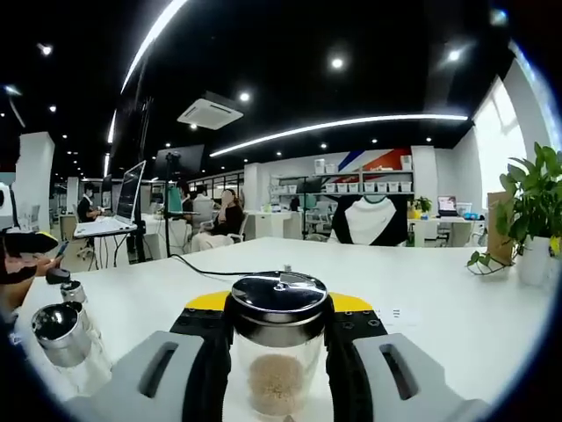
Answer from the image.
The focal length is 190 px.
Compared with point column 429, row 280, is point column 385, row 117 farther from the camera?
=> yes
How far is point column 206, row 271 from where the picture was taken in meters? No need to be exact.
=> Estimated at 0.5 m.
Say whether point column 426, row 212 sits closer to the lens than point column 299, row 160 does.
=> yes
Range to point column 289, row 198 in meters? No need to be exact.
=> Somewhere near 5.9 m.
